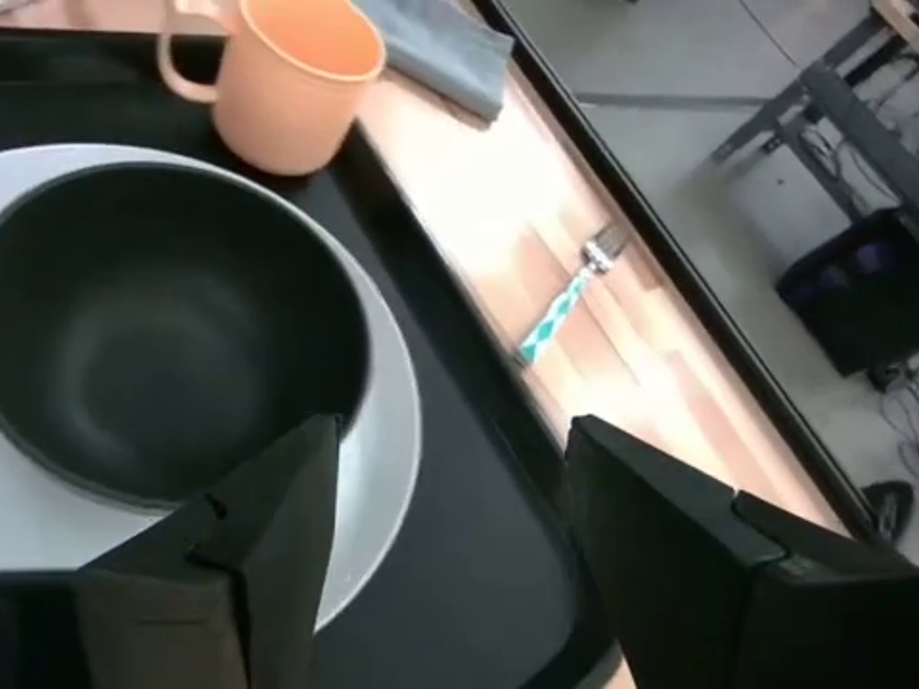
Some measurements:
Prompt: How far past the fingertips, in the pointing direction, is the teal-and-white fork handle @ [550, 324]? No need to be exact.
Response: 13 inches

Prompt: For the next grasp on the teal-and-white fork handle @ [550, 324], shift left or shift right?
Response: right

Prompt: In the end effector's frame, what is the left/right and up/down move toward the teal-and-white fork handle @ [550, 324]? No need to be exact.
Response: right: 4 inches, down: 4 inches

